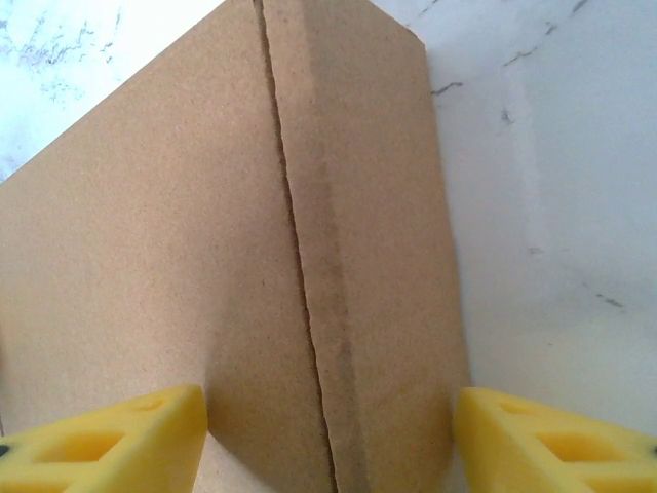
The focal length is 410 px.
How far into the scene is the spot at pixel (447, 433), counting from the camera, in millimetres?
About 93 mm
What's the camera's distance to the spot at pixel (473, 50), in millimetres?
About 95 mm
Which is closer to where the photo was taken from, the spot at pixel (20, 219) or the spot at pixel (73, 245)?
The spot at pixel (73, 245)
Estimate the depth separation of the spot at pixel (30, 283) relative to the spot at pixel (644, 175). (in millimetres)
About 94 mm
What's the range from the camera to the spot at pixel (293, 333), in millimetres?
About 77 mm
